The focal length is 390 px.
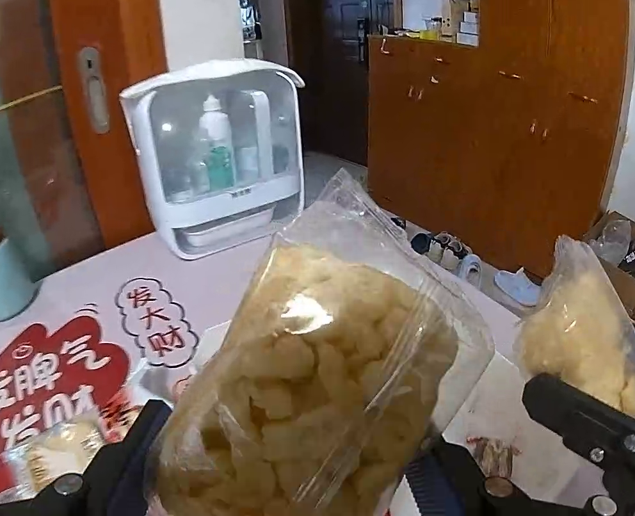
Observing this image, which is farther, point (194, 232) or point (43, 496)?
point (194, 232)

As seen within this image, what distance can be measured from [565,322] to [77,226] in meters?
0.773

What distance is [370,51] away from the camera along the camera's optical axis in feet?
6.579

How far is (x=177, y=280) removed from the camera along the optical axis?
0.584 meters

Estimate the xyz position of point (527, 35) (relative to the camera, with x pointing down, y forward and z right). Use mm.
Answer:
(-967, 1307, 907)

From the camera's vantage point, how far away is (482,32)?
1470 millimetres

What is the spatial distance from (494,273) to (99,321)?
5.920 ft

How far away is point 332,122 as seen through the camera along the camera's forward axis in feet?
10.465

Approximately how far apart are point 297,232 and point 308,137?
357.2 cm

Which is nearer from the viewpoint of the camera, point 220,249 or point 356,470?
point 356,470

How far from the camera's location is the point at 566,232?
1.510 meters

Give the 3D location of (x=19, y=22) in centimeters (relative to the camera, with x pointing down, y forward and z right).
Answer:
(-42.2, 42.9, -47.5)

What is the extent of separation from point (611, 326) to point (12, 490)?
0.457m

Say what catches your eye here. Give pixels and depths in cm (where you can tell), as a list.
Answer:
- white transparent-front organizer (217, 155)
- pink table (217, 276): 59.4 cm

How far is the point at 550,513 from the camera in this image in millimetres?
63

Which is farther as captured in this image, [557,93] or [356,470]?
[557,93]

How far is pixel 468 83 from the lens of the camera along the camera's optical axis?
5.405ft

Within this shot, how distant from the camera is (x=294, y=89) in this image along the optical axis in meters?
0.594
